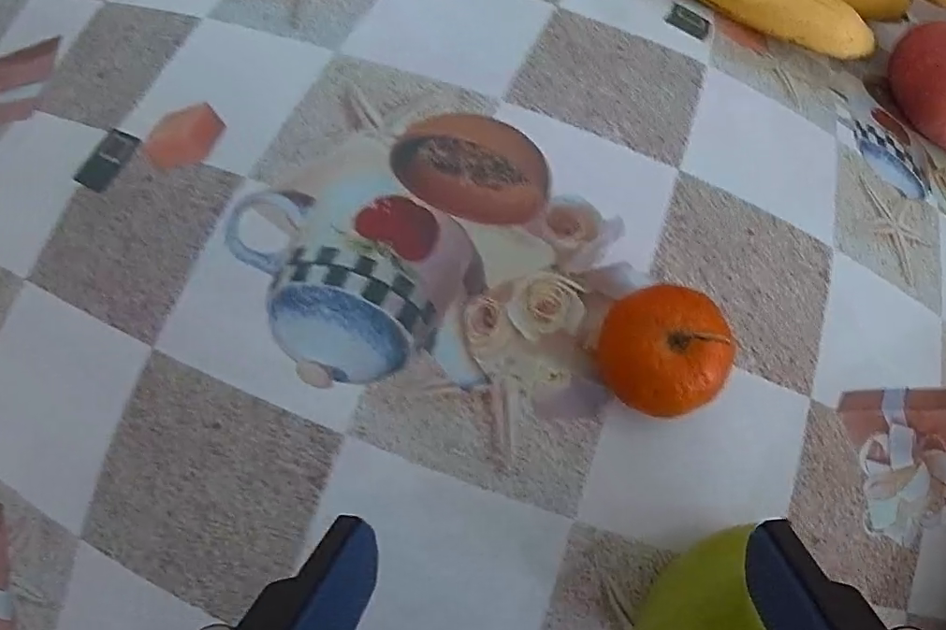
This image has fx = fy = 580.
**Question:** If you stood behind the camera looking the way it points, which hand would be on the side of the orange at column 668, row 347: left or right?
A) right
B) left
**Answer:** A

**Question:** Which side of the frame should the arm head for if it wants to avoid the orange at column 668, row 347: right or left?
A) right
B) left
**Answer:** B

